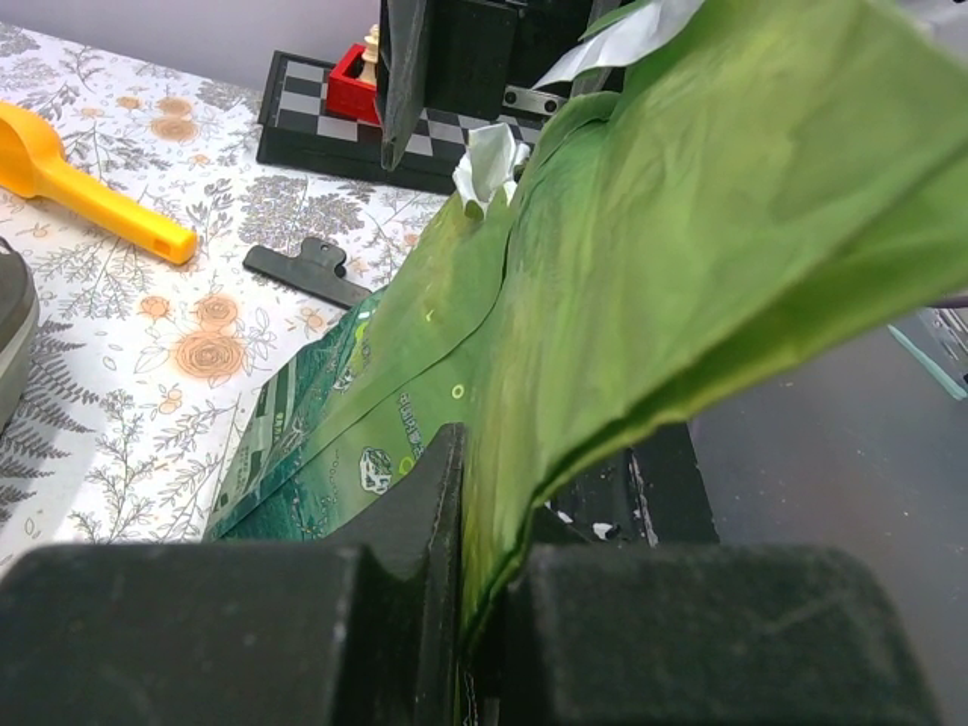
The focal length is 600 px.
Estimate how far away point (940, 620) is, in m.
0.416
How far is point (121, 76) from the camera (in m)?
0.577
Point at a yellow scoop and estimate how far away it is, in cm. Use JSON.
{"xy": [35, 170], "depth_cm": 40.9}
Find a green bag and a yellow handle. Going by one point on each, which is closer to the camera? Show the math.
Green bag: pixel (711, 223), depth ≈ 6.9 cm
Yellow handle: pixel (65, 185), depth ≈ 41.1 cm
Compare the depths: 6.9 < 41.1
Answer: green bag
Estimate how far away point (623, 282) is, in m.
0.078
